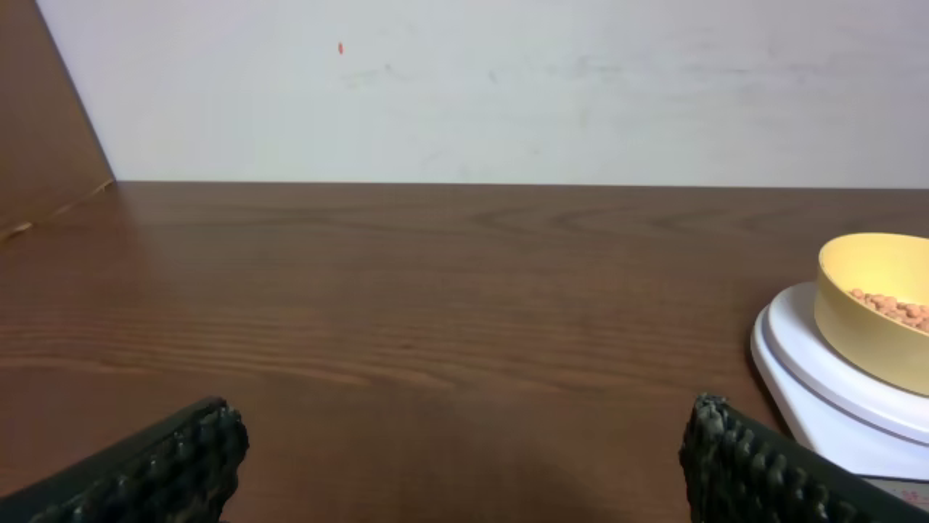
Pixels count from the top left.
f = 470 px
The along-axis distance from the fingertips to the scale at (857, 419) works out to 13 centimetres.
The side of the gripper that the scale at (857, 419) is on is the right.
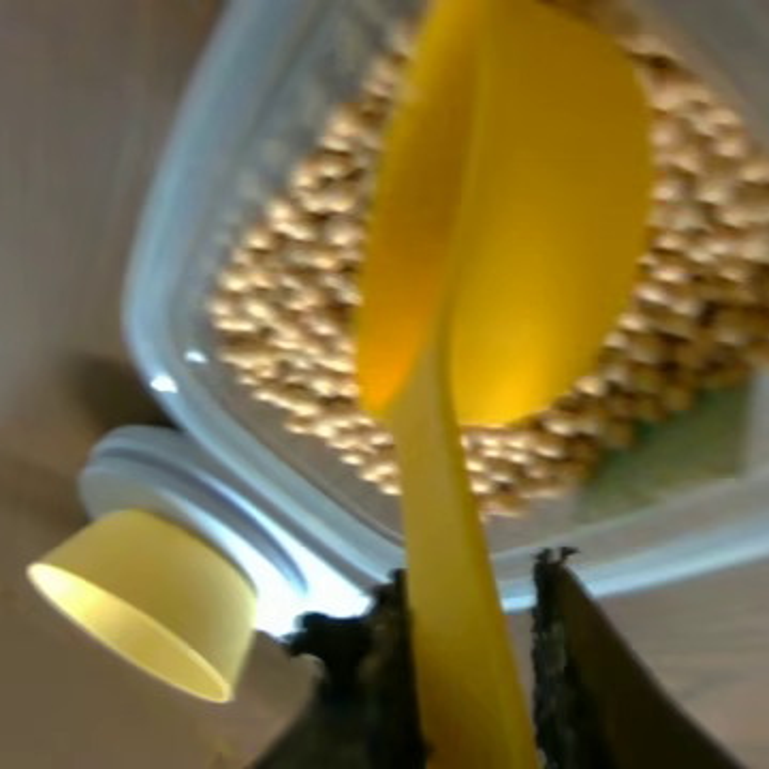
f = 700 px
The along-axis distance from the fingertips to the scoop at (515, 159) works out to 4 centimetres.
